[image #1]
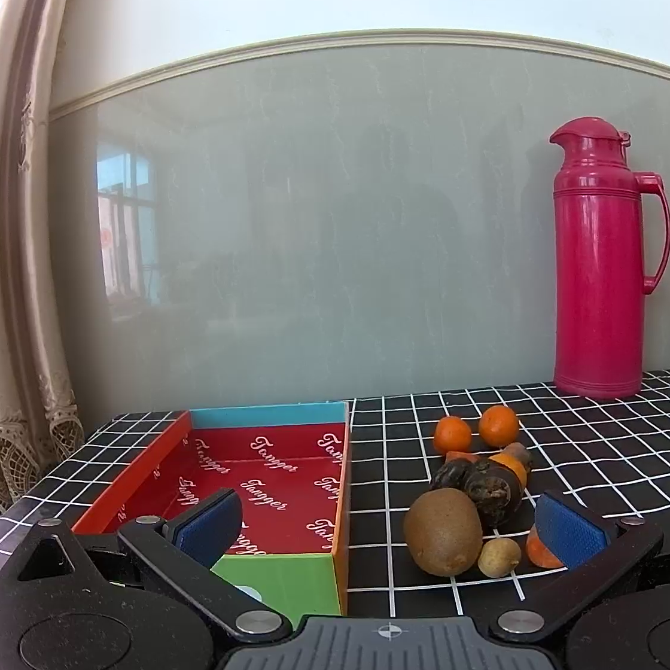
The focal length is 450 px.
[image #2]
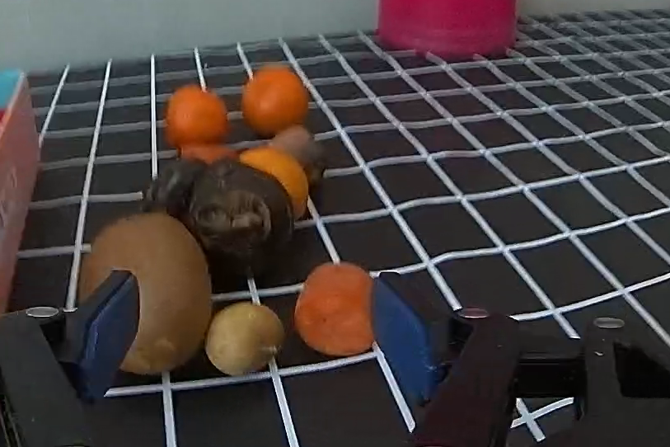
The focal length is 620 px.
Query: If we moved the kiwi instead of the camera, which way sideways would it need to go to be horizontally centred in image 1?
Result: left
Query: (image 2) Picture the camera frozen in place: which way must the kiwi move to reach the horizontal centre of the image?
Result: right
